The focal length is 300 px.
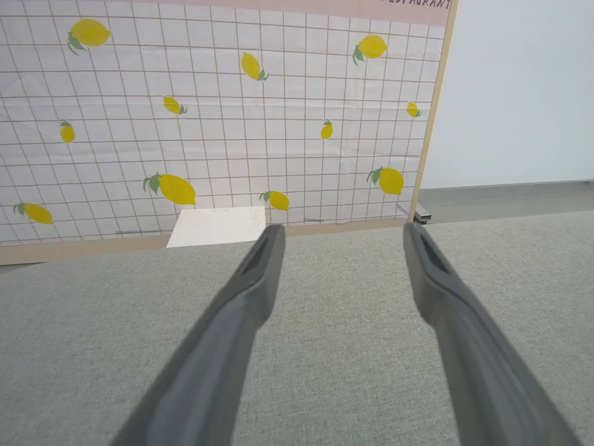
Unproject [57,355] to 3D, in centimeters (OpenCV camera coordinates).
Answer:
(-17.2, 9.5, 23.2)

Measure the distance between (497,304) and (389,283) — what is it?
0.314 feet

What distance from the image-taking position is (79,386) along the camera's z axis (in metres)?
0.21

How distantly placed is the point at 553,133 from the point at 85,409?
1.48 metres

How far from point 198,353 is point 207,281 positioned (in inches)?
9.38

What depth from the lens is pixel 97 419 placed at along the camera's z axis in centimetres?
19.0

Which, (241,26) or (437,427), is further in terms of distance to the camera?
(241,26)

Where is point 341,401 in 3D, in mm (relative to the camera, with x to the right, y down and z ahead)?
(28, 112, 189)

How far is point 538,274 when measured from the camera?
28.3cm

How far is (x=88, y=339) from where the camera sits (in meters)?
0.24

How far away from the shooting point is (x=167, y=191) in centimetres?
79.6

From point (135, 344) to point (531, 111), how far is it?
52.02 inches

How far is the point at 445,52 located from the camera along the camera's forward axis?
2.251ft

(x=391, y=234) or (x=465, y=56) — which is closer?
(x=391, y=234)

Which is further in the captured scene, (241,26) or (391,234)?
(241,26)

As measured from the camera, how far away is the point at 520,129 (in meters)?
1.01

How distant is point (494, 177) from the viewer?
1110mm
